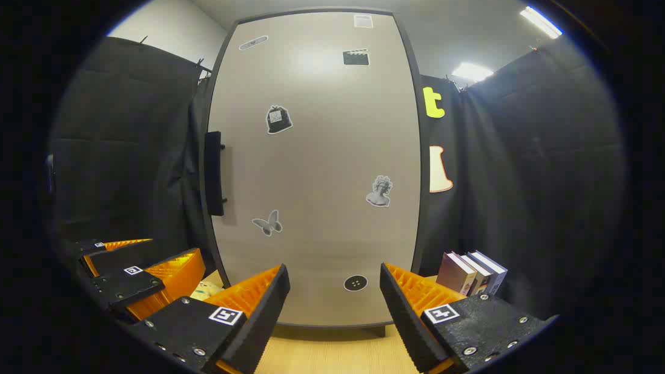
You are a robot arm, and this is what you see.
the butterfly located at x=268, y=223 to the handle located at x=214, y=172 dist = 12.7 cm.
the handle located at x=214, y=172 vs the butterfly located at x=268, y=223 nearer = The handle.
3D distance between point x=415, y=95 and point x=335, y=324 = 55.0 cm.
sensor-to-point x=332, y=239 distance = 30.5 cm.
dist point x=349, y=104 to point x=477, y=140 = 87.8 cm.
